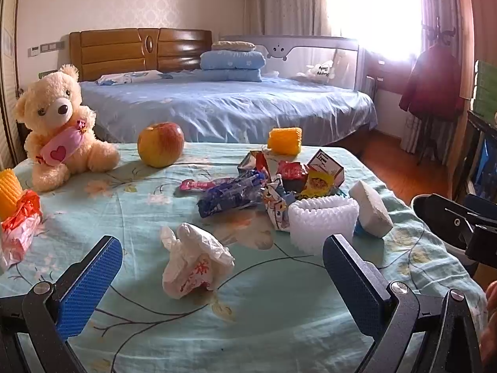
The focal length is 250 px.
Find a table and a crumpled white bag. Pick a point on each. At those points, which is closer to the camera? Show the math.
Table: at (192, 342), depth ≈ 16.3 cm
Crumpled white bag: at (192, 263), depth ≈ 21.0 cm
Comparison: 16.3 < 21.0
Closer to the camera: table
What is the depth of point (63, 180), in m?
0.390
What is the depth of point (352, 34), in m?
2.267
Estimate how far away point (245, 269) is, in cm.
24.2
